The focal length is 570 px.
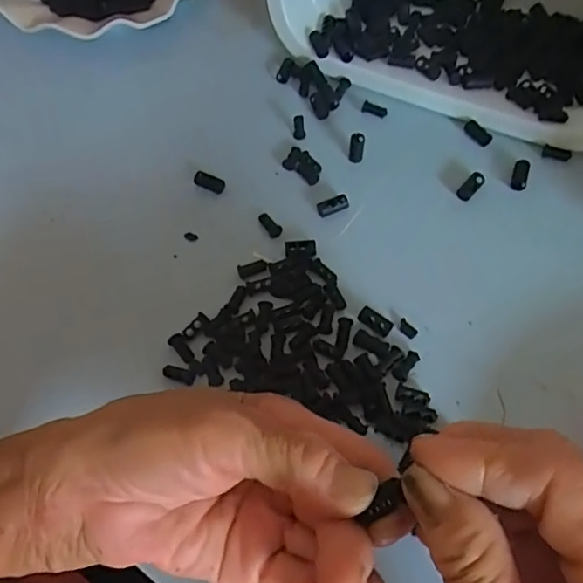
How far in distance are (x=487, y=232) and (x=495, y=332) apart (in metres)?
0.064

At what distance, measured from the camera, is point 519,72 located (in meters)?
0.370

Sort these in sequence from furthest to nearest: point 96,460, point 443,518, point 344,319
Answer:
point 344,319 > point 96,460 > point 443,518

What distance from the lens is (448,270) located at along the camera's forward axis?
12.51 inches

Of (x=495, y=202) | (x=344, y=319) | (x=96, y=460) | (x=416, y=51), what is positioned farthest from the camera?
(x=416, y=51)

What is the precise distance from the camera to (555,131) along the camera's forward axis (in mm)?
347

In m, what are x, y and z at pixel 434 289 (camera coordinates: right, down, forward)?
(0.078, -0.001, 0.312)

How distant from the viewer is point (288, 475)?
181 millimetres

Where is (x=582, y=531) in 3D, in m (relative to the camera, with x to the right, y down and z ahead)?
(0.074, 0.061, 0.144)

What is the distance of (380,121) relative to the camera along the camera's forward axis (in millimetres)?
375

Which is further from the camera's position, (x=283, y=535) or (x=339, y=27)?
(x=339, y=27)

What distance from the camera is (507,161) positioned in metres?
0.351

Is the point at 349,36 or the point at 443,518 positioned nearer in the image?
the point at 443,518

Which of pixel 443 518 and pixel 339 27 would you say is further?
pixel 339 27

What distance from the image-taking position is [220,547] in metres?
0.201

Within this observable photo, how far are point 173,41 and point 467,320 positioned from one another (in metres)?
0.289

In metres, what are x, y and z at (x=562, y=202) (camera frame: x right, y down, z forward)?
(0.160, -0.053, 0.336)

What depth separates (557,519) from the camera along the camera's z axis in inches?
5.82

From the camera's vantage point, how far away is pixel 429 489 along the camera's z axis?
0.165 metres

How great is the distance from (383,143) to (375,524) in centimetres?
25.4

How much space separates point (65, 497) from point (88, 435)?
0.024 meters

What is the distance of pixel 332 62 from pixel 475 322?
203mm

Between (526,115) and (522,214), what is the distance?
0.068 meters
